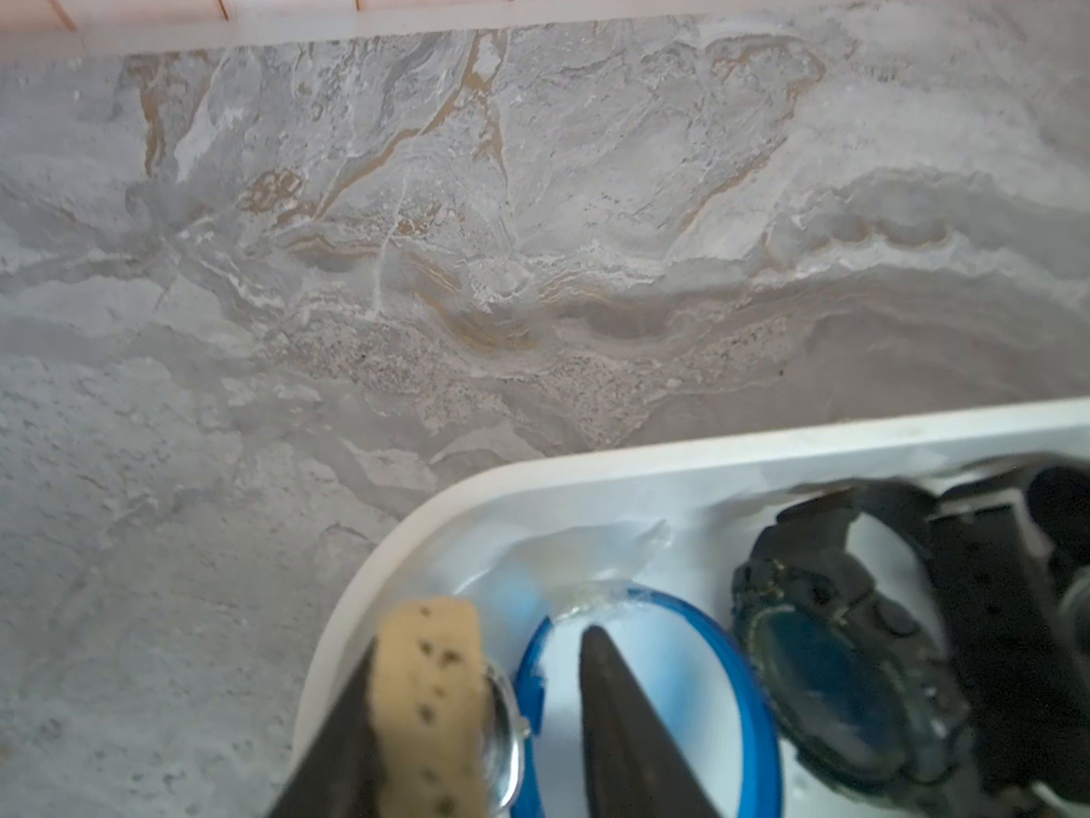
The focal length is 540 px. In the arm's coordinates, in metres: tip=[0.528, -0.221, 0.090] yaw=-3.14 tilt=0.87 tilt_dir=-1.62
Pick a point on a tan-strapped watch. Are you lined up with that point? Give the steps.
Tan-strapped watch: pixel (426, 687)
Spot straight below the gripper: (492, 652)
Gap right in the picture ≈ -0.011 m
Gap up in the picture ≈ -0.003 m
Picture right, in the arm's axes = (cos(yaw), sin(yaw)) = (cos(-3.14), sin(-3.14)) = (-1.000, -0.002)
Picture up, in the arm's axes = (-sin(yaw), cos(yaw)) = (0.002, -1.000)
Move = gap right · picture right + gap up · picture up = -0.011 · (-1.000, -0.002) + (-0.003) · (0.002, -1.000) = (0.011, 0.003) m
Target = tip + move = (0.528, -0.221) + (0.011, 0.003) = (0.539, -0.218) m
Length of the move = √(0.011² + 0.003²) = 0.011 m
Lined up (within 0.02 m)? 0.011 < 0.02, so yes
